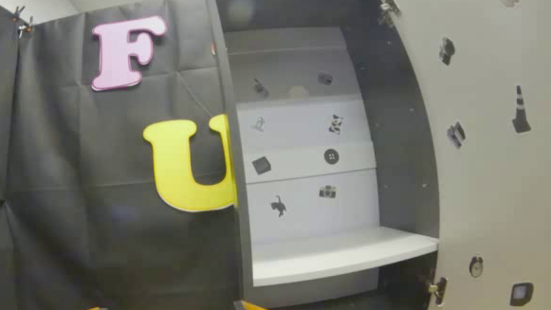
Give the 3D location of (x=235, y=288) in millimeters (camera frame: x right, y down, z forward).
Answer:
(-96, 472, 862)

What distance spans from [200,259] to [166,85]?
0.657 m

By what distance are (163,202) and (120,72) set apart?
54.3 cm

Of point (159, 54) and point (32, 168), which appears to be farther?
point (159, 54)

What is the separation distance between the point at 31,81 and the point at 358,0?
3.752 feet

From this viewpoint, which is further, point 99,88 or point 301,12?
point 99,88

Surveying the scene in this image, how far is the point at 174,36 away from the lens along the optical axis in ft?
3.327

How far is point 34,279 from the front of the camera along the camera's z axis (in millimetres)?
714

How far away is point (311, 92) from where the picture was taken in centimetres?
82.5

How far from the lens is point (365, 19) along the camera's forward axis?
0.705 metres

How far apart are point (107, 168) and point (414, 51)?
91.9 centimetres

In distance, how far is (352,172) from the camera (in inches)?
31.44

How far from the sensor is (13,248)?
695 millimetres

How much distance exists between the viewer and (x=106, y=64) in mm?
919

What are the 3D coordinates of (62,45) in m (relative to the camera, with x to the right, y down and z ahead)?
(-0.803, -0.518, 0.905)

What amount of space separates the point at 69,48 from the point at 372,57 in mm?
1068

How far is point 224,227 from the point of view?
2.882 feet

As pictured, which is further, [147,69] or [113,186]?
[147,69]

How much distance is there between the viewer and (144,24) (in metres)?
0.997

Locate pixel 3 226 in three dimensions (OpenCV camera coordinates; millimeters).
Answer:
(-859, 280, 663)

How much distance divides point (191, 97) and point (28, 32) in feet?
2.776
